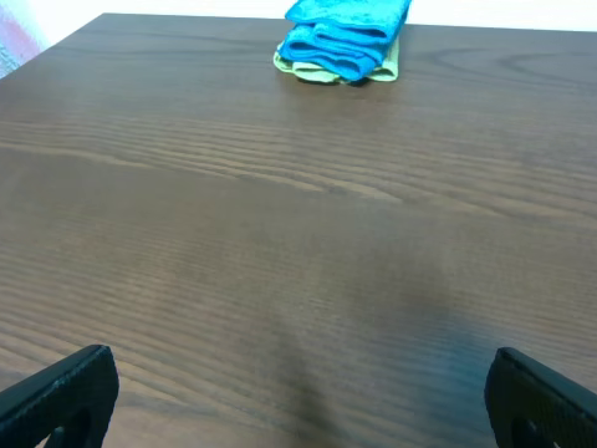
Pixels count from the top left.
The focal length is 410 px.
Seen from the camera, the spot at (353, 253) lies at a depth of 28cm.
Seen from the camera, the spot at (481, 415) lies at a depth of 20cm.
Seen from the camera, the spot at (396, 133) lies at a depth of 37cm.
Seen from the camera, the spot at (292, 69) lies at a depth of 44cm.
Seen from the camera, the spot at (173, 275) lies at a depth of 28cm.
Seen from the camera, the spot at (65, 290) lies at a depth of 27cm.
